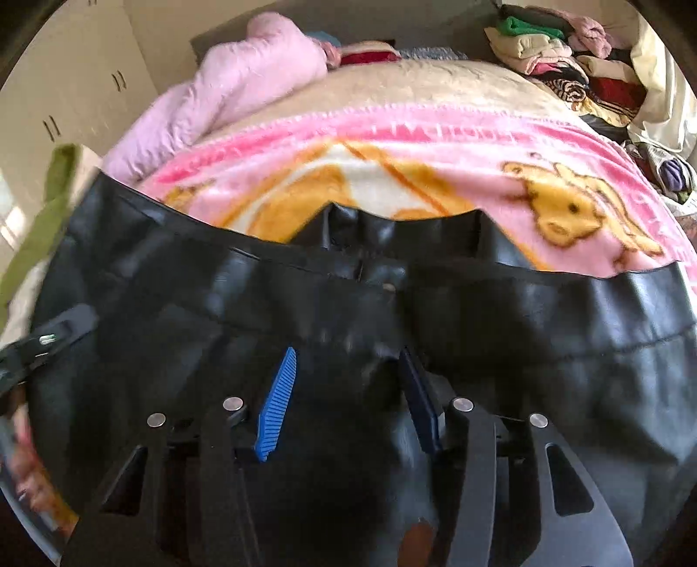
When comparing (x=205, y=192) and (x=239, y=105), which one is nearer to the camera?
(x=205, y=192)

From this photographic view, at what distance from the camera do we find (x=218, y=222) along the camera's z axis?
275 mm

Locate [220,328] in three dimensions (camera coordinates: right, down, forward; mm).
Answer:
(-67, 22, 130)

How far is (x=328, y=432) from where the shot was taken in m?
0.097

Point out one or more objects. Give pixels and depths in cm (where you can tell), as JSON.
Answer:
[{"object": "black leather jacket", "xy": [522, 331]}, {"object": "collar notch", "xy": [392, 235], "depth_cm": 18.8}]

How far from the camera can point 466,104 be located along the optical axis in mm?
445

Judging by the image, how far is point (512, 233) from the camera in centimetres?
18.9

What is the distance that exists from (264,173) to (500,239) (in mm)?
286

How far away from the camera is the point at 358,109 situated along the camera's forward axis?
1.411 ft

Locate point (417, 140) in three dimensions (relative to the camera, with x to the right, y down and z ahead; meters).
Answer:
(0.093, -0.192, 0.308)

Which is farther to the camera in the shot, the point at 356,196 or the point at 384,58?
the point at 384,58

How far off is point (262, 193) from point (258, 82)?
62.0 centimetres

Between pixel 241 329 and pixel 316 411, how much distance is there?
5.8cm

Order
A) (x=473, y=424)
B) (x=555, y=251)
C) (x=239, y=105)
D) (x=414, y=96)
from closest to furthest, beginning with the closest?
(x=473, y=424), (x=555, y=251), (x=414, y=96), (x=239, y=105)

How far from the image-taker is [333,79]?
80.6cm

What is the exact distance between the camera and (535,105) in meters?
0.427

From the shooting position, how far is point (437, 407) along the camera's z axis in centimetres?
7.2

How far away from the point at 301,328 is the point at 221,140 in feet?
1.778
